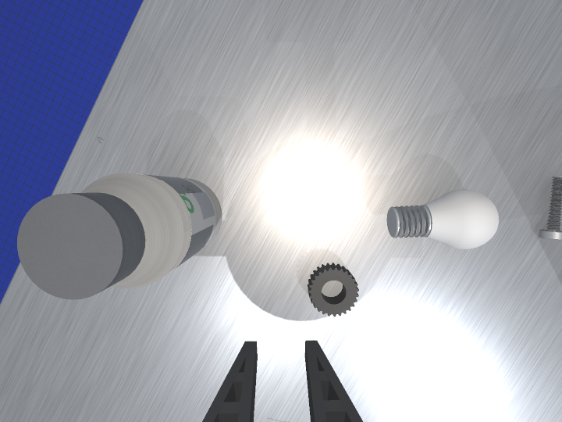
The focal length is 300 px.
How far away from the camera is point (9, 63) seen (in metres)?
0.907

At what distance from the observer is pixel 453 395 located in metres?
0.179

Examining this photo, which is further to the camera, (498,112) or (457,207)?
(498,112)

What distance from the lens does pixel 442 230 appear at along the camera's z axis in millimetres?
146

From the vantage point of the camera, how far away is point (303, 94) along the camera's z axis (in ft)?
0.547

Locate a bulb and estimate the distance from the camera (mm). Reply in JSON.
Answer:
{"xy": [448, 219], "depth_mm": 144}

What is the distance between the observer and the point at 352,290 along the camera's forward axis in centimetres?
16.4

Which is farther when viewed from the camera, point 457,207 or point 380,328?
point 380,328

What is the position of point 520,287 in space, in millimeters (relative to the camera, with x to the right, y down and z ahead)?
(139, 45, 172)

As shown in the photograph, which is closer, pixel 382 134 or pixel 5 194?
pixel 382 134

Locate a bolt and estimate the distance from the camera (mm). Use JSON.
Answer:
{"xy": [554, 212], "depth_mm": 161}

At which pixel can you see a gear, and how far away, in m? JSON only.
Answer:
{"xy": [338, 300], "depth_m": 0.168}

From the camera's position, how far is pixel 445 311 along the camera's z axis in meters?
0.175

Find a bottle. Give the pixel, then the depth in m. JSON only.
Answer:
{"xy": [116, 234], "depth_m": 0.082}

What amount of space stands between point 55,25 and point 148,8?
105.0cm

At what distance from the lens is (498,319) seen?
0.174 meters

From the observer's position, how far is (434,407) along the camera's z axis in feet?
0.590

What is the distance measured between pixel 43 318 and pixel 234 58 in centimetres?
19.4

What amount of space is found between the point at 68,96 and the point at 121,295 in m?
1.004

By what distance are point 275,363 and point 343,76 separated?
0.568ft

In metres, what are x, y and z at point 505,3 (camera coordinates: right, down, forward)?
(0.122, -0.112, 0.160)
